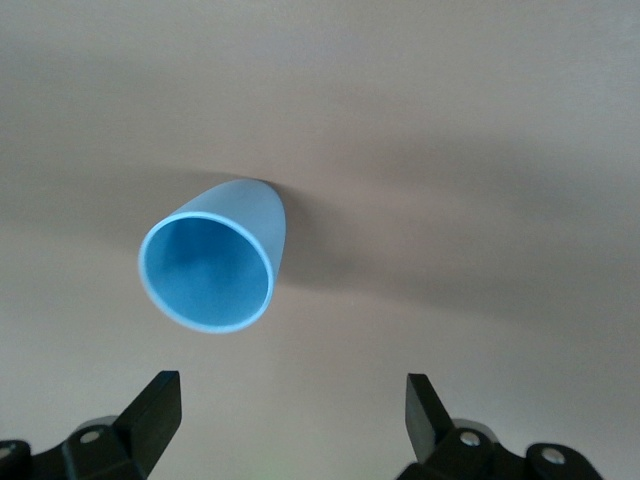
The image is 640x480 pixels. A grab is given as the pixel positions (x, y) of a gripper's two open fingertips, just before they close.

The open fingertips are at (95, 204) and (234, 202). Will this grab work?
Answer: No

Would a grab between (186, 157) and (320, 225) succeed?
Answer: No

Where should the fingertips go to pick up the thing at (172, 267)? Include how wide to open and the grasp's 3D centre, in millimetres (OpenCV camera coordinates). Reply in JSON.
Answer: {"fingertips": [[160, 213], [280, 292]], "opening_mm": 90, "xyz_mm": [-64, 8, 247]}

